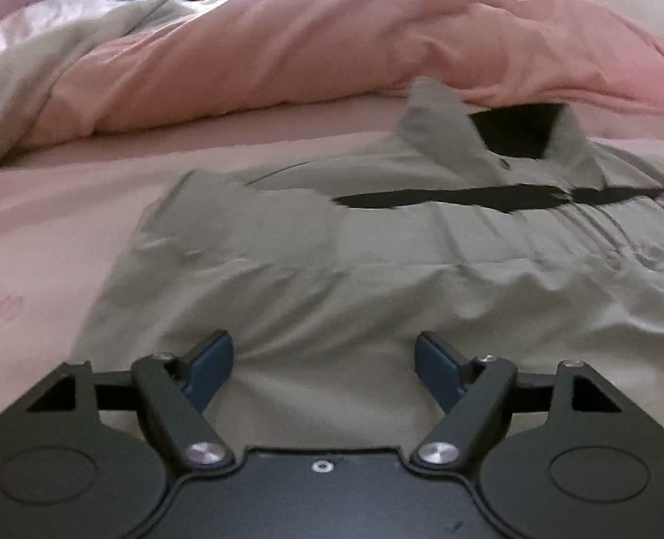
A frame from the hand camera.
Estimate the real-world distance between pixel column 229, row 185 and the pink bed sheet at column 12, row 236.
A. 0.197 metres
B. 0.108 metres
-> A. 0.197 metres
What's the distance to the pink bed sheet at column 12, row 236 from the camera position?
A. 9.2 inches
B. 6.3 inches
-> A. 9.2 inches
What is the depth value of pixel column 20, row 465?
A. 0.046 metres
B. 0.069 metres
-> A. 0.046 metres
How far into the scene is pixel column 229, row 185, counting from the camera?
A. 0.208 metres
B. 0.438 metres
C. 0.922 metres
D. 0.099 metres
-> A. 0.208 metres
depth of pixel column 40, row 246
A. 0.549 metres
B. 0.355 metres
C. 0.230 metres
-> C. 0.230 metres
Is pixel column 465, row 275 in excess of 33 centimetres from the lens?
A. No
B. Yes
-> A. No
